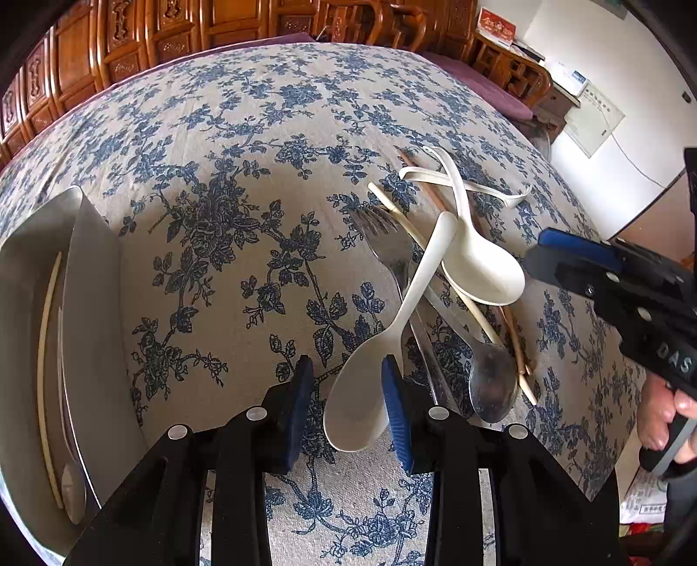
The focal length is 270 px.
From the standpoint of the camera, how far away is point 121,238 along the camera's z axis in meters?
0.14

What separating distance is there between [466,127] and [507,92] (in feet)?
3.50

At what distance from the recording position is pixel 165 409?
10.6 centimetres

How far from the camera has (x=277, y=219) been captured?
16.2 cm

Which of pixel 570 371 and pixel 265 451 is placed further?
pixel 570 371

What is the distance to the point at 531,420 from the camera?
136mm

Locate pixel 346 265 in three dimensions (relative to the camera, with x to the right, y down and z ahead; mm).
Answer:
(-1, -18, 157)

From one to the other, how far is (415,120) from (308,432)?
1.012 ft

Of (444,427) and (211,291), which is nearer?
(444,427)

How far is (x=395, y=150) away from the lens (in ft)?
0.70

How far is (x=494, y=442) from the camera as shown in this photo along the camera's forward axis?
0.07 metres

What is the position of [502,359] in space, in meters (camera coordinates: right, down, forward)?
(0.090, 0.037, 0.136)

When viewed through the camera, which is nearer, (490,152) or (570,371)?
(570,371)

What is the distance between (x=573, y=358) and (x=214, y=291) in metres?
0.27

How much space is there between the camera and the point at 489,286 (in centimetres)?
14.7

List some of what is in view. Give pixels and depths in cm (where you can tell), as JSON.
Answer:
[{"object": "cream chopstick", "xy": [41, 384]}, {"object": "metal fork", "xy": [384, 234], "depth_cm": 16.3}, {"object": "white plastic spoon", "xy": [482, 270], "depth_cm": 16.1}, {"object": "metal spoon", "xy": [492, 378], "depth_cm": 13.1}, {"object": "white organizer tray", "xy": [92, 305]}]

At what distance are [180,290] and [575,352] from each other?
29.8 cm

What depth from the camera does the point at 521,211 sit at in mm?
217
